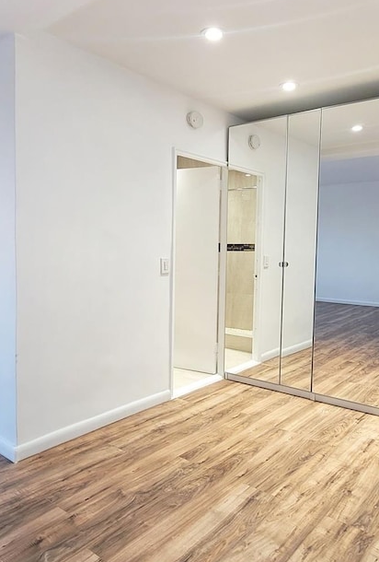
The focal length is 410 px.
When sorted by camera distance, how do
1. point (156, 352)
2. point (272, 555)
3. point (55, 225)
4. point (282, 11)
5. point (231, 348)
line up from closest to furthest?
point (272, 555)
point (282, 11)
point (55, 225)
point (156, 352)
point (231, 348)

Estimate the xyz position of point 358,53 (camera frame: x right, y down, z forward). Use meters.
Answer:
(1.16, -1.56, 2.71)

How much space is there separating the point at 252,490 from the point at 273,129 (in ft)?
10.3

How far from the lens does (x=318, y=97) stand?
3.63m

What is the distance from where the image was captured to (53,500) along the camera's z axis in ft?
7.61

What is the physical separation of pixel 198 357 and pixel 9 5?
3.36 meters

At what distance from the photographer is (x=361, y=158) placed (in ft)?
11.3

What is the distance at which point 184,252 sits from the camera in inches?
177

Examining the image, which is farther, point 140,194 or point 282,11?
point 140,194

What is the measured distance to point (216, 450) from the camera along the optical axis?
2810mm

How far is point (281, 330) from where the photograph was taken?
412cm

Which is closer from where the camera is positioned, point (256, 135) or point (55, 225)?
point (55, 225)

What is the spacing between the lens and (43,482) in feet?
8.19

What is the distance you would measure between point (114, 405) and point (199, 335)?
138 cm

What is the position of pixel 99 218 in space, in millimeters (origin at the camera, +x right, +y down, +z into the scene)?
(-647, -458, 3059)

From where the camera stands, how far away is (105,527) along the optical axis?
2.09 meters

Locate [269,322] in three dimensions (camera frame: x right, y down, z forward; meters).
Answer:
(0.83, 0.43, 4.22)

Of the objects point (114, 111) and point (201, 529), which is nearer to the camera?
point (201, 529)

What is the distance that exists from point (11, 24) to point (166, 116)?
1.36 meters

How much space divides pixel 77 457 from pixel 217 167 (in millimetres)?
2863

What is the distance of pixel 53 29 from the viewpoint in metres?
2.60

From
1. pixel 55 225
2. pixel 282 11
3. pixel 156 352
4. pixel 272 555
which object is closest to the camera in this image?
pixel 272 555

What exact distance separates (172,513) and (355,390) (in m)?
2.15
